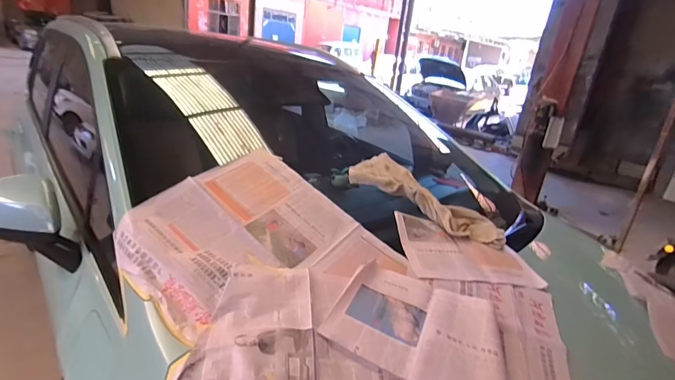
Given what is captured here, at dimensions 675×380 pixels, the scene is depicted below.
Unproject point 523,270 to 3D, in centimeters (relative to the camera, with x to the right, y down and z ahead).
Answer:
(53.8, 23.2, 112.3)

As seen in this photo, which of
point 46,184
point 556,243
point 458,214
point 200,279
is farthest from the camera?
point 556,243

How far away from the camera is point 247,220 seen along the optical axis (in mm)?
981

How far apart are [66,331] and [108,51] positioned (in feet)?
3.165

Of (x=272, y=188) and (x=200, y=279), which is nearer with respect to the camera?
(x=200, y=279)

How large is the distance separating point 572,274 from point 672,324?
1013mm

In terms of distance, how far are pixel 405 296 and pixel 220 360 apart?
43.5cm

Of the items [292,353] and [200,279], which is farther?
[200,279]

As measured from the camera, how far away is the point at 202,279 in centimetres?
82.8

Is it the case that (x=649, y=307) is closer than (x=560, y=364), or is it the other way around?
(x=560, y=364)

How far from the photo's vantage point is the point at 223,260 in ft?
2.865

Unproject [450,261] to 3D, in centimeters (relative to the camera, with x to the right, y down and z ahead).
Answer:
(31.7, 20.0, 109.1)

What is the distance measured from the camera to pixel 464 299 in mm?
917

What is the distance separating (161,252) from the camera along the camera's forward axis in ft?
2.807

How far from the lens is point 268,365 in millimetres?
693

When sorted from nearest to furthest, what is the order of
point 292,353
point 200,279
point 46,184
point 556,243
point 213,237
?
point 292,353
point 200,279
point 213,237
point 46,184
point 556,243

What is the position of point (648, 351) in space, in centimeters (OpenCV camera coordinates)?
(116.3, 60.5, 144.9)

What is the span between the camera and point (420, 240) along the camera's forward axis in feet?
3.828

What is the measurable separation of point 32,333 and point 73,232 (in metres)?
1.398

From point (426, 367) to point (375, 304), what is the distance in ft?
0.576

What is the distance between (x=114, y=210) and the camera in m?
0.975

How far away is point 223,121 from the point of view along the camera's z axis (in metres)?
2.778

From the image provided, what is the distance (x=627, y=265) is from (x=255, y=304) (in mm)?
1334
